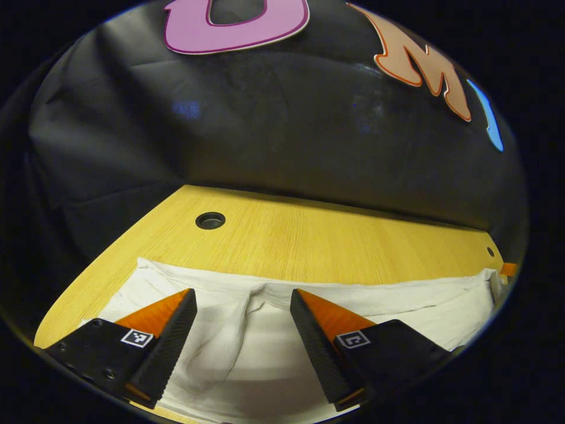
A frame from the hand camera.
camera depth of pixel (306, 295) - 13.6 cm
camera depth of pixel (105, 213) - 32.8 cm
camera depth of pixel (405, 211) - 37.3 cm
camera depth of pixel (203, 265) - 22.6 cm
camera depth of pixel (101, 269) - 16.8 cm
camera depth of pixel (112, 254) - 20.0 cm
